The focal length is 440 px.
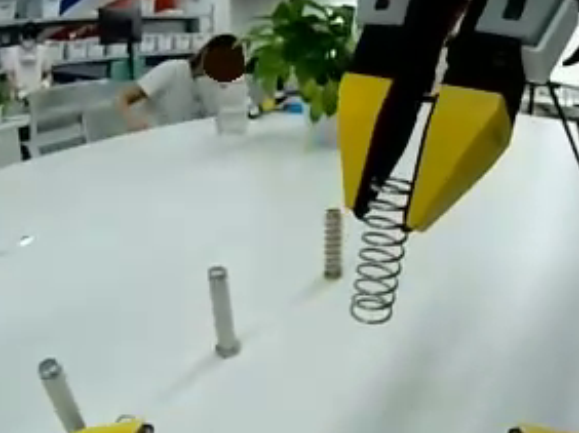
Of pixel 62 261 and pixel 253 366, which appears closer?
pixel 253 366

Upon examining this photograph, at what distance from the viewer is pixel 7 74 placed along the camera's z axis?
3.277 m

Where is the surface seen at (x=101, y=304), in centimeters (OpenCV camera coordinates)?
(-15.4, 7.0, 32.6)

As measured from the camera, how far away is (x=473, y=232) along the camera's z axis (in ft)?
1.429

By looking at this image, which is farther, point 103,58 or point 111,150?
point 103,58

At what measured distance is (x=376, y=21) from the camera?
0.147 m

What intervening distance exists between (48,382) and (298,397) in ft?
0.435

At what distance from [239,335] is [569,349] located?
22.5 centimetres

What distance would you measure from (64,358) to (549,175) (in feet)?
2.476

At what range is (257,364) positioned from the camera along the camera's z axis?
25.6 centimetres

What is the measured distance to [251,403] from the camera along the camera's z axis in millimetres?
223

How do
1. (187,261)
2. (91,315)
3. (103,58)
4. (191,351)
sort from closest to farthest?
(191,351) < (91,315) < (187,261) < (103,58)

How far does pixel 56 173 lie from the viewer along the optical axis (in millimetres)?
812

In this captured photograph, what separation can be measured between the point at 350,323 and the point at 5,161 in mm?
2878

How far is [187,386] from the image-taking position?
23.7 centimetres

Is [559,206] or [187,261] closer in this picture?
[187,261]

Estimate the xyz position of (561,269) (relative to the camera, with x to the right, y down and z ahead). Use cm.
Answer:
(25.0, 4.9, 34.4)

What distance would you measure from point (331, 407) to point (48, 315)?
0.240 m

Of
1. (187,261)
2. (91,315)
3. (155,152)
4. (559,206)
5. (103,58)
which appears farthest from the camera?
(103,58)

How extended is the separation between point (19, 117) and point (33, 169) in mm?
2443

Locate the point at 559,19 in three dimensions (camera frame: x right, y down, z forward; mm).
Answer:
(84, -65, 110)

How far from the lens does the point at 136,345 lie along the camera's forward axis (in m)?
0.275

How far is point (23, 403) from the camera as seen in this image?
213 millimetres
